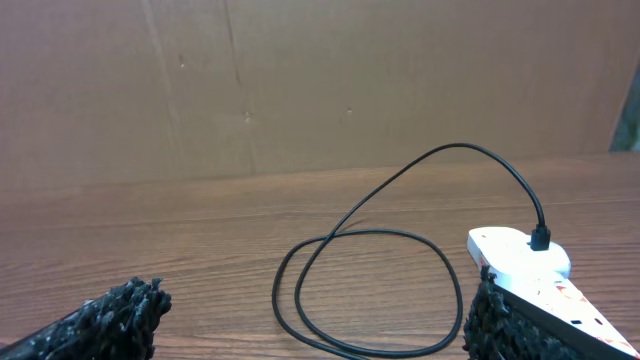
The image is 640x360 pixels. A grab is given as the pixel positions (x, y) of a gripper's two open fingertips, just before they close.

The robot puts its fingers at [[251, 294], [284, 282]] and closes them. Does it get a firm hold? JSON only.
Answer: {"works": false, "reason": "slips"}

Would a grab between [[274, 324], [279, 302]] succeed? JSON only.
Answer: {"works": false, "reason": "too_narrow"}

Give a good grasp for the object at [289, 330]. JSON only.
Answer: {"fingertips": [[263, 317], [290, 308]]}

